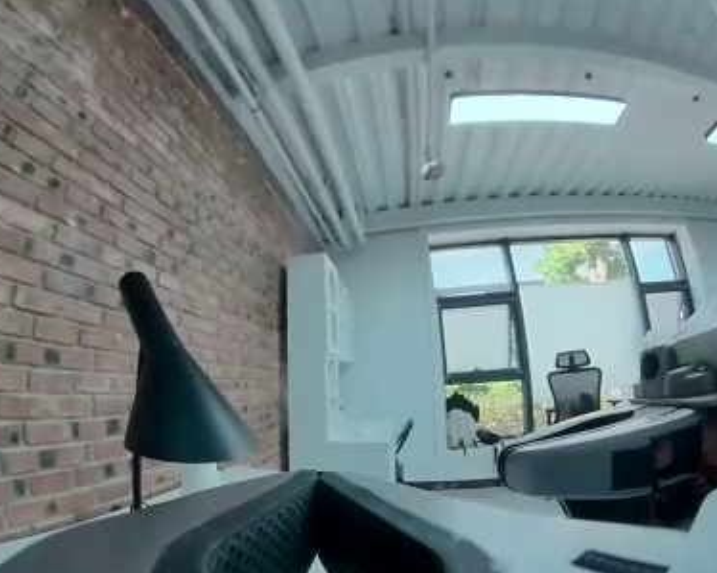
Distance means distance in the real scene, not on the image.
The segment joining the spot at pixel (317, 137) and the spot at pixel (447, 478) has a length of 3.04 meters.
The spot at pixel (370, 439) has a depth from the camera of 1.51 meters.
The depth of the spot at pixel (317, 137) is 1.76 meters.
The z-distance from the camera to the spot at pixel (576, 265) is 3.25 meters.
